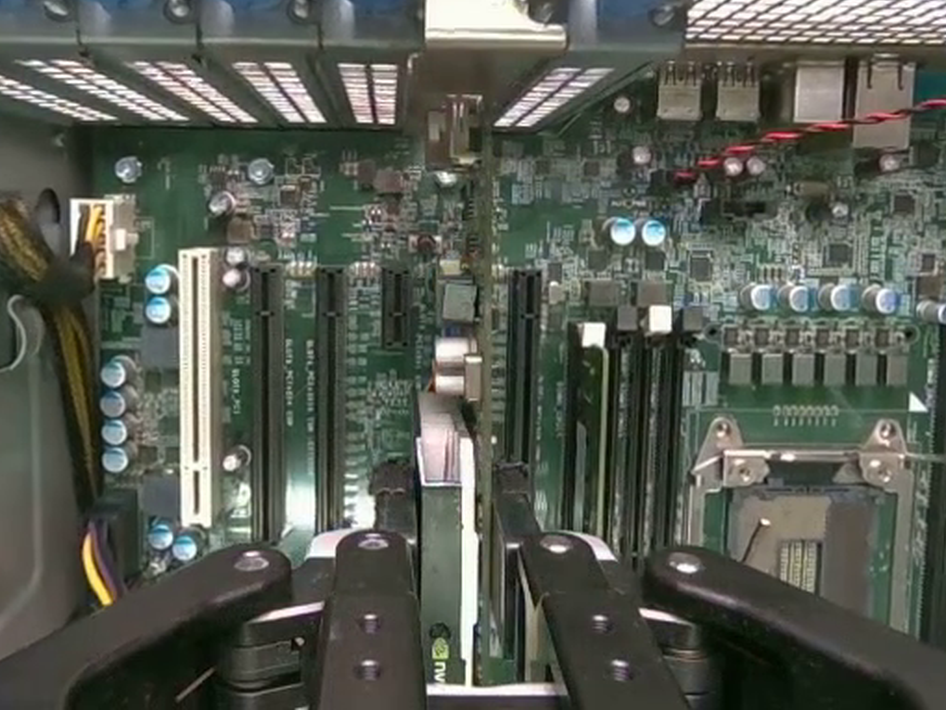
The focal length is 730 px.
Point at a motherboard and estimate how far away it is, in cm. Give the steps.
Pixel: (716, 316)
Edges: (101, 303), (939, 364)
Span in the image = √((939 - 101)² + (364 - 303)²) = 840 px
Physical span ≈ 27.5 cm
Distance from the camera = focal length × physical span / span in the image = 730 × 27.5 / 840 = 23.9 cm
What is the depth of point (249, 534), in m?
0.235
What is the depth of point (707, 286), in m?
0.236
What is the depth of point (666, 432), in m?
0.236
